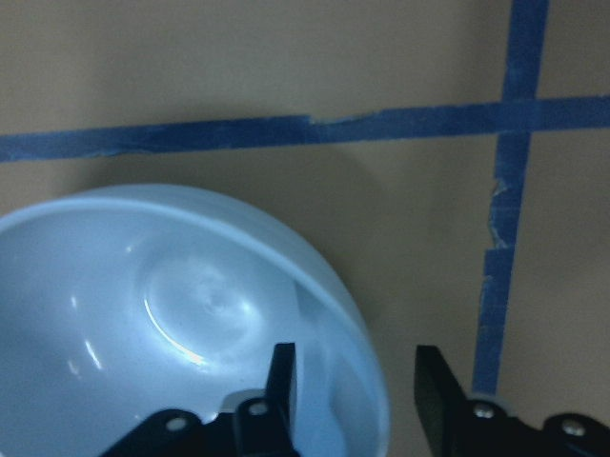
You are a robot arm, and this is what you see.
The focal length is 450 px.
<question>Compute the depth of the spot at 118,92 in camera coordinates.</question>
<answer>15.8 cm.</answer>
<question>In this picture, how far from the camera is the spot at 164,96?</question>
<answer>15.7 cm.</answer>
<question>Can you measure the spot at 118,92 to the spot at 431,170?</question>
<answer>11.4 cm.</answer>
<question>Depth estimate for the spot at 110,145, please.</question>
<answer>16.6 cm.</answer>
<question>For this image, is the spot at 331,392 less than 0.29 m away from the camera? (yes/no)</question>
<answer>Yes.</answer>
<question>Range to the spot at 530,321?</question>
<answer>17.4 cm.</answer>
